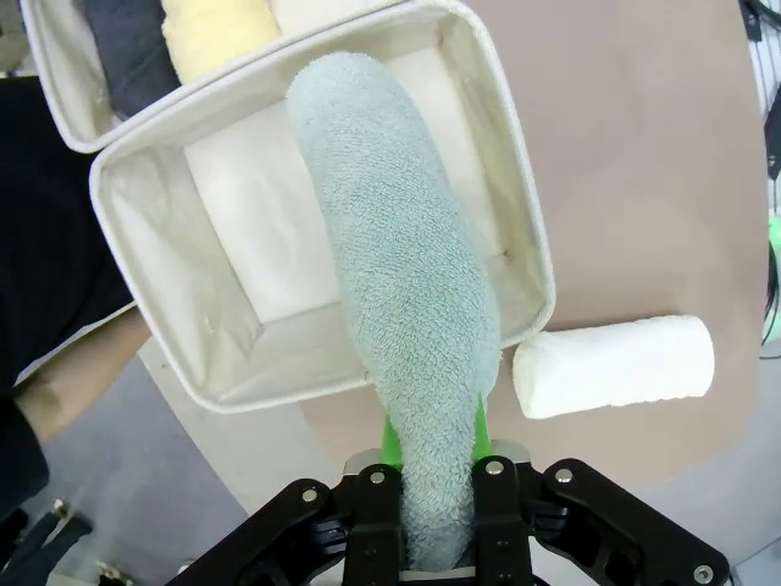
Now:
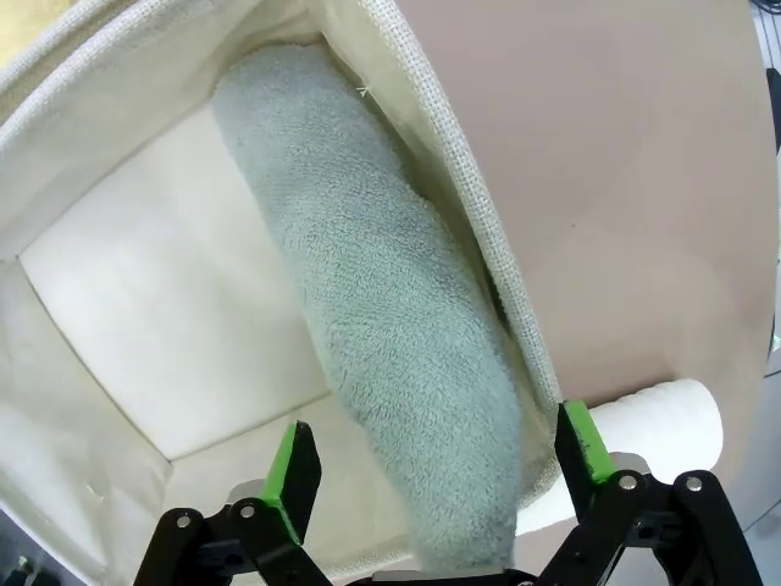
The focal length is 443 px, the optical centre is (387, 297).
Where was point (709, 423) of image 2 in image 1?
[696, 346]
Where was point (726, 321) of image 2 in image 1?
[720, 276]
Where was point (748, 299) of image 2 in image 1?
[740, 262]
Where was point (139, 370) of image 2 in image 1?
[262, 241]
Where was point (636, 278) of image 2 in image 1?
[640, 221]
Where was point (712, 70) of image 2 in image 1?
[708, 72]
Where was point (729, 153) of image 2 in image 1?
[721, 136]
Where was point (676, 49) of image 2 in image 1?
[678, 54]
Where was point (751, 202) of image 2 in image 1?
[741, 178]
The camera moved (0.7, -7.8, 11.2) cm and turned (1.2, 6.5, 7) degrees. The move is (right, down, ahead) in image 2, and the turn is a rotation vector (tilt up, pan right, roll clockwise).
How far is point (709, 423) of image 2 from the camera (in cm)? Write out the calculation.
Match in image 1: (696, 346)
Lens distortion: too large to triangulate
Depth by eye ≈ 27.5 cm
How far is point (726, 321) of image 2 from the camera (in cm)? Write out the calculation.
Match in image 1: (720, 276)
Lens distortion: too large to triangulate
Depth by eye ≈ 31.8 cm
